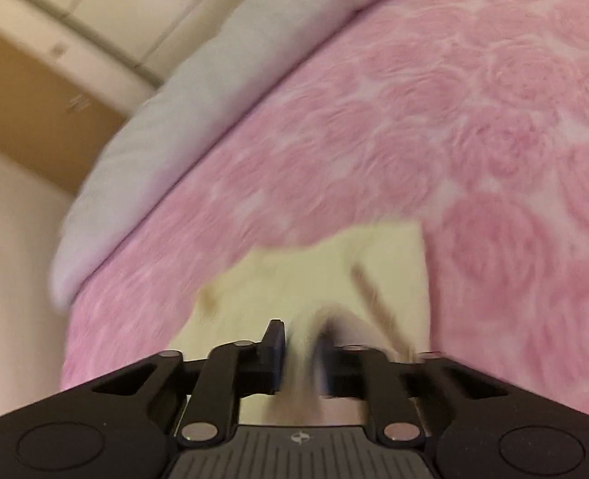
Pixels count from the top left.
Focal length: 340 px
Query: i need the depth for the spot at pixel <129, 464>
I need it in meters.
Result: 0.043 m.
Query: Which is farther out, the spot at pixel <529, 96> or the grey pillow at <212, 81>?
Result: The grey pillow at <212, 81> is further.
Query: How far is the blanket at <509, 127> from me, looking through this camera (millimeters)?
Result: About 296 mm.
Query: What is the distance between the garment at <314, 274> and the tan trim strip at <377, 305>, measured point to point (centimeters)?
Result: My estimate is 9.2 cm.
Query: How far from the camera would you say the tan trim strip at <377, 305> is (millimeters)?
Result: Close to 296 mm.
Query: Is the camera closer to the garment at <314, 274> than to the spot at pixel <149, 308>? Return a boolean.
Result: True
